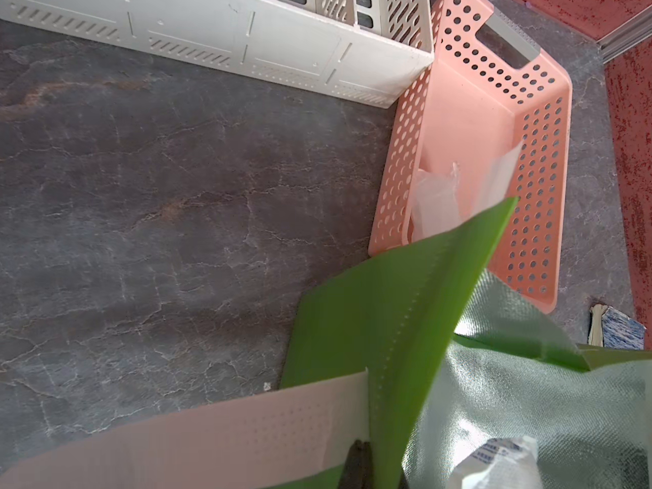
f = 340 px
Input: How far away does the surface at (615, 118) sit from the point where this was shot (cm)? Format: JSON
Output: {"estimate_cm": 63.9}
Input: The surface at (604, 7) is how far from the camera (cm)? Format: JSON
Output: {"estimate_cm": 57.2}
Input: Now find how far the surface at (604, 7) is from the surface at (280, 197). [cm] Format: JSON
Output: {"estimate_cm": 69.2}
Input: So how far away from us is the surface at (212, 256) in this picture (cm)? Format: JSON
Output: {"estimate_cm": 30.9}
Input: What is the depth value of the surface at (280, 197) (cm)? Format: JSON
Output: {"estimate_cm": 33.9}
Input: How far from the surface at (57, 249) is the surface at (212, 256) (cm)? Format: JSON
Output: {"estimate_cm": 10.1}
